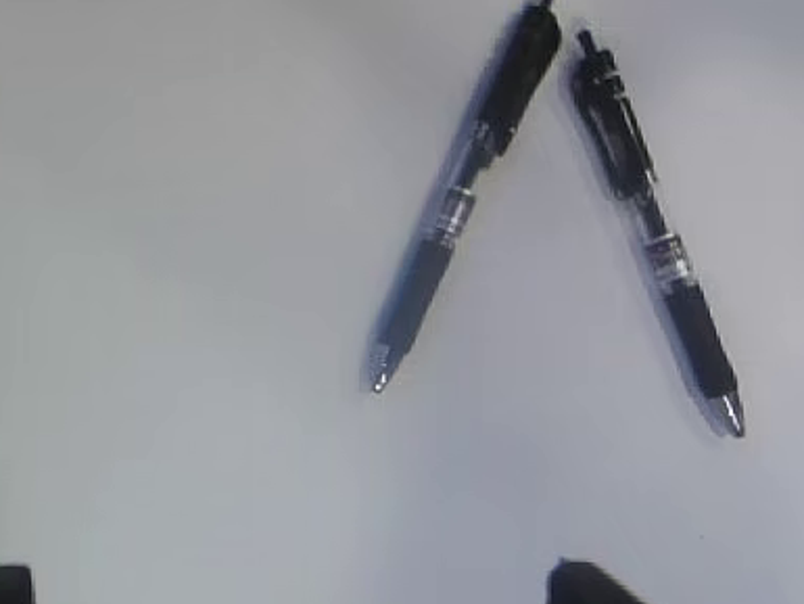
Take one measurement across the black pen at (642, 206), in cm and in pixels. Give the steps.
Physical span ~ 14.1 cm
Edges: (578, 37), (729, 430)
Apparent span = sqrt((729 - 578)**2 + (430 - 37)**2) = 421 px
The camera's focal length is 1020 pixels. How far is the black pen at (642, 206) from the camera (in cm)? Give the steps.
Distance = focal length * physical span / apparent span = 1020 * 14.1 / 421 = 34.2 cm
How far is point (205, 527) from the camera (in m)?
0.347
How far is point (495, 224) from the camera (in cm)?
35.0
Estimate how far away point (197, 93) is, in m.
0.348
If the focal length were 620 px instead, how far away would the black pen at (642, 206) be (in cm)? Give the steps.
Distance = focal length * physical span / apparent span = 620 * 14.1 / 421 = 20.8 cm
